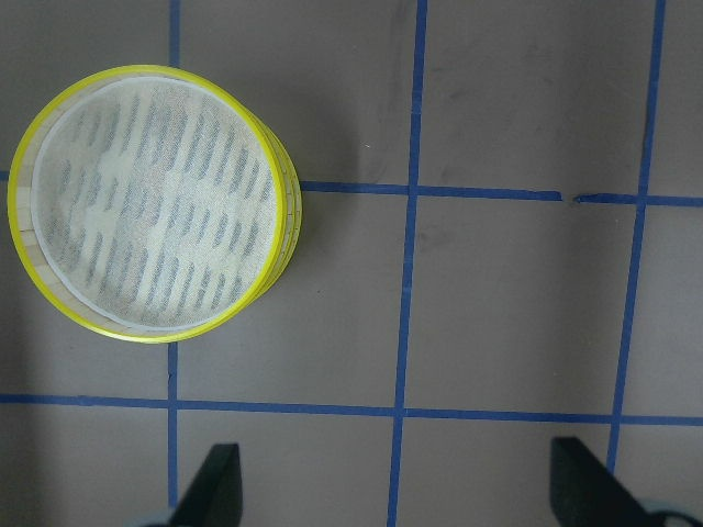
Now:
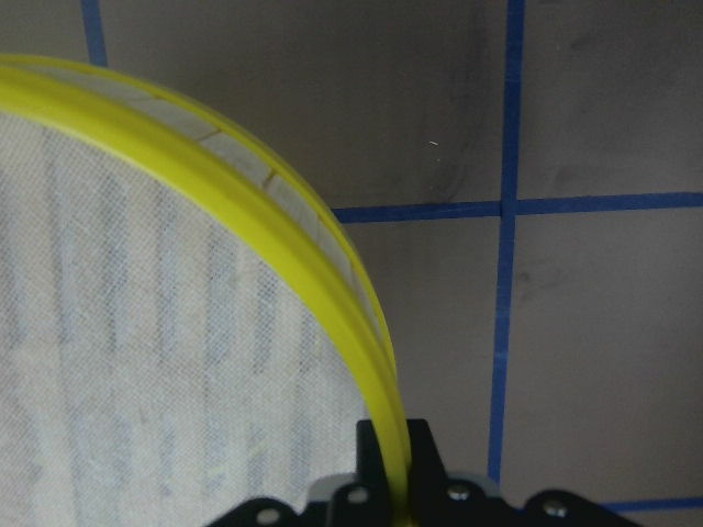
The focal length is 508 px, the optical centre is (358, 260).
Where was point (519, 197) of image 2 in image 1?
[419, 184]
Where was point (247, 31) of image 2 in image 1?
[262, 73]
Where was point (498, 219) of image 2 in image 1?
[406, 196]
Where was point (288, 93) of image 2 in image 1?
[282, 110]
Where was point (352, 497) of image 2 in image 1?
on the gripper
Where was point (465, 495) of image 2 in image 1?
on the gripper
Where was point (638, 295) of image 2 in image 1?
[497, 255]
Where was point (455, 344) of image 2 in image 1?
[377, 278]
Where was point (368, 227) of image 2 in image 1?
[325, 196]
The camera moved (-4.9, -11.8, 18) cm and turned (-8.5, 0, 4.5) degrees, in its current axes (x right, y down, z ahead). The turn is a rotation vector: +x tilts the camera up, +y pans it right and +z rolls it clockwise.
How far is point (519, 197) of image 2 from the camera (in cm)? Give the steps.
Same point in image 1: (419, 184)
Lens distortion: small
With the camera's turn undone = (419, 184) rotated by (8.5, 0, -4.5) degrees = (412, 100)
Disparity in x = 412 - 519 = -107 px
Pixels from centre = 412 - 358 = 54 px
Depth = (focal length · move right - pixels from centre · move ahead) / disparity = (508 · (-4.9) - 54 · 18) / (-107) = (-2489.2 - 972) / (-107) = -3461.2 / (-107) = 32.3 cm
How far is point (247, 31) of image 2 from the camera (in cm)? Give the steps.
Same point in image 1: (262, 73)
Lens distortion: small
With the camera's turn undone = (262, 73) rotated by (8.5, 0, -4.5) degrees = (237, -9)
Disparity in y = -9 - 31 = -40 px
Pixels from centre = -9 - 260 = -269 px
Depth = (focal length · move down - pixels from centre · move ahead) / disparity = (508 · (-11.8) - (-269) · 18) / (-40) = (-5994.4 - (-4842)) / (-40) = -1152.4 / (-40) = 28.8 cm
